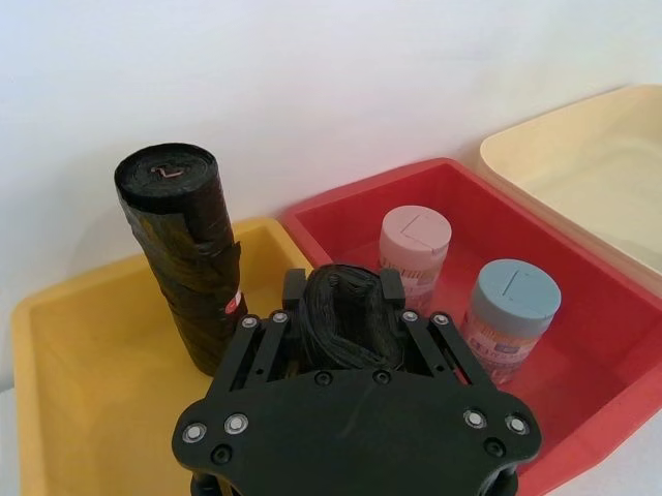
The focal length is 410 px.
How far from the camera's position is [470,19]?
329mm

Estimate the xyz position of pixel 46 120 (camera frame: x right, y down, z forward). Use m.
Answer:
(-0.140, -0.063, 0.198)

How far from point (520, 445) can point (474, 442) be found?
11 mm

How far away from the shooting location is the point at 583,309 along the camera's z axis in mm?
311

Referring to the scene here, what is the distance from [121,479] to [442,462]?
23.2 centimetres

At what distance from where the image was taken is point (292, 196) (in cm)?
32.7

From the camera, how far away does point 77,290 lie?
26.2cm

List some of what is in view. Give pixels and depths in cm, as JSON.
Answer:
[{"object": "roll", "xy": [341, 326], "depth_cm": 15.2}]

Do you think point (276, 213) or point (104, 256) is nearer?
point (104, 256)

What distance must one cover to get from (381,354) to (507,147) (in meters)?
0.374

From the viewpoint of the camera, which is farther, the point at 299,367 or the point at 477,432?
the point at 299,367

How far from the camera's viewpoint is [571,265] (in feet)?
1.022

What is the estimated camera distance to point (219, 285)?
8.99 inches

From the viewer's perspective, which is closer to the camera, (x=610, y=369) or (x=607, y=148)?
(x=610, y=369)

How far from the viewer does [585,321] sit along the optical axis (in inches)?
12.32

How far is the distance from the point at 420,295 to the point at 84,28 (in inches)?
10.45

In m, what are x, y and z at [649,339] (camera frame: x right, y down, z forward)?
(0.219, 0.062, 0.277)

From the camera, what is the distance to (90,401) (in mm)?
273
